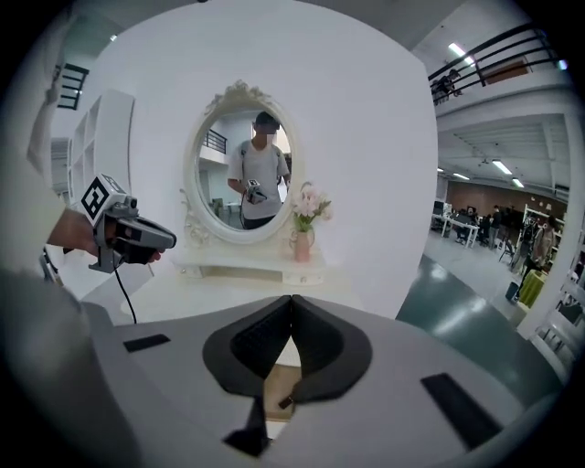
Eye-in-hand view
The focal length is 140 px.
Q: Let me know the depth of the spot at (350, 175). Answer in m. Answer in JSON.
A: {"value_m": 0.521}
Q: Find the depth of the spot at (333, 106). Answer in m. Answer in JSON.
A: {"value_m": 0.433}
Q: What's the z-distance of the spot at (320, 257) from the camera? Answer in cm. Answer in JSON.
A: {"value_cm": 58.6}
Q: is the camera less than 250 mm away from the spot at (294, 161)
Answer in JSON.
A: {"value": false}
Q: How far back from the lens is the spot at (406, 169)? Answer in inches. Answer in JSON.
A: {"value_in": 20.3}
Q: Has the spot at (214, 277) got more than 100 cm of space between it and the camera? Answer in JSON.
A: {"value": false}
